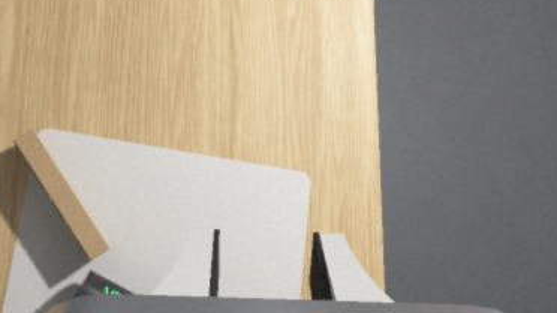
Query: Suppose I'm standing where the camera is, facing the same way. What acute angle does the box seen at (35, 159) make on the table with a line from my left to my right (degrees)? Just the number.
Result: 55
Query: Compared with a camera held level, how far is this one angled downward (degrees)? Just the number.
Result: 68
